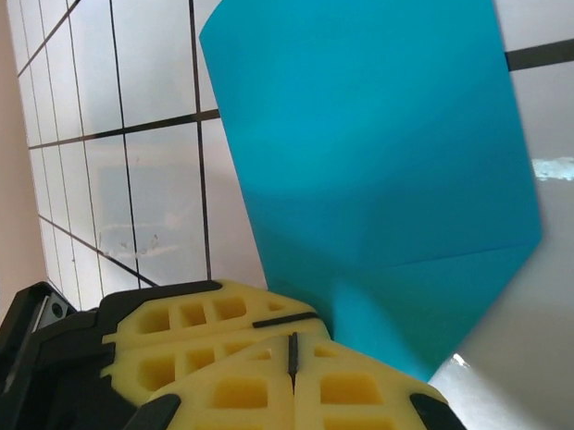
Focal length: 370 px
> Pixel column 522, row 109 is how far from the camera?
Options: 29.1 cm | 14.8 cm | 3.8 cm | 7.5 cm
7.5 cm
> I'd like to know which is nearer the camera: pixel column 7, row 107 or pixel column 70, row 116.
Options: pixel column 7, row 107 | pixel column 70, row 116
pixel column 70, row 116
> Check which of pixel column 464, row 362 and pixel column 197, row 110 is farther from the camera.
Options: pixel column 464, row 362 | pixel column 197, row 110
pixel column 197, row 110
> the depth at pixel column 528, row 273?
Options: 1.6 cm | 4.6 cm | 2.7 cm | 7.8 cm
7.8 cm
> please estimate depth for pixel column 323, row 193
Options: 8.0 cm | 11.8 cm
11.8 cm
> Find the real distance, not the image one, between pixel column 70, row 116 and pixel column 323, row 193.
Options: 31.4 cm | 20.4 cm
31.4 cm
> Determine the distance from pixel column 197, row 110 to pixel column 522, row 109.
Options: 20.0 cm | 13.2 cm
13.2 cm
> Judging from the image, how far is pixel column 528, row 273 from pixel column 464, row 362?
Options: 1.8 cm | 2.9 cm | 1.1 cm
2.9 cm
